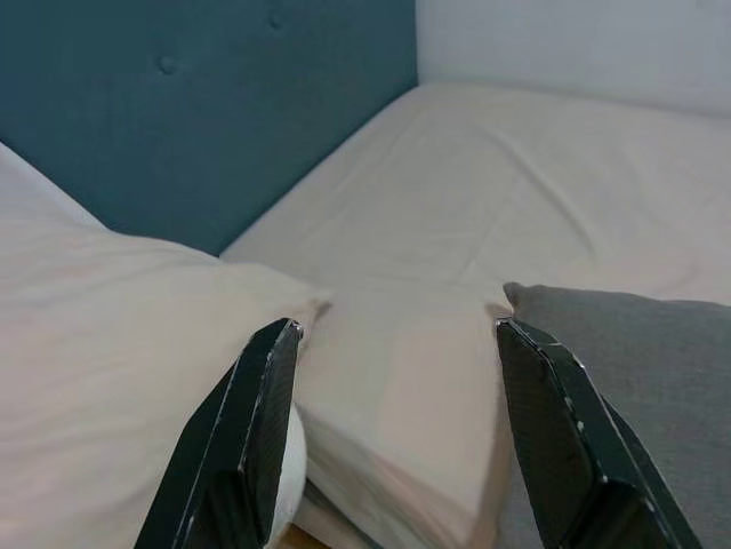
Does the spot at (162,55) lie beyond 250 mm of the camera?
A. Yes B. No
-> A
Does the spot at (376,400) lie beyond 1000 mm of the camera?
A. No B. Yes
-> A
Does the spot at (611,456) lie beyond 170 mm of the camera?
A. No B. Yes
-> A
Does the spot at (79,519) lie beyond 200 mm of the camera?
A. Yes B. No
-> A
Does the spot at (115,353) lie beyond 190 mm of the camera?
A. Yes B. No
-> A
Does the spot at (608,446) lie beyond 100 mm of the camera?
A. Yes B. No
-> B
